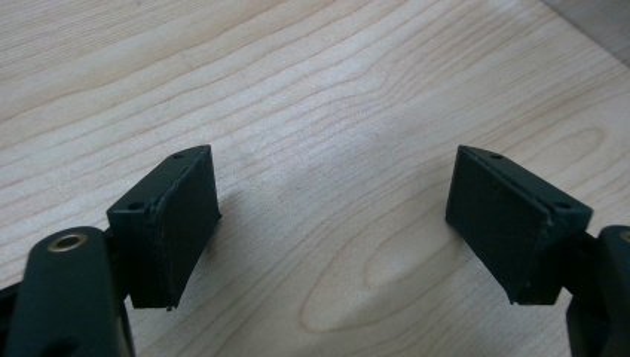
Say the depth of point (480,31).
Seen from the camera, point (480,31) lies at a depth of 141 mm.
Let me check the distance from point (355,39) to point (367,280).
Going straight from point (355,39) to point (367,280) covers 99 mm.
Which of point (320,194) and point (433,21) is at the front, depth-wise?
Of point (320,194) and point (433,21), the one in front from the camera's view is point (320,194).
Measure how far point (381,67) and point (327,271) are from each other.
In the real scene, point (381,67) and point (327,271) are separated by 84 mm, point to point.
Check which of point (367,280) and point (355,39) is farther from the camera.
Out of point (367,280) and point (355,39), the one further from the camera is point (355,39).
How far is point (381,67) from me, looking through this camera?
Judging by eye, point (381,67) is 131 mm from the camera.
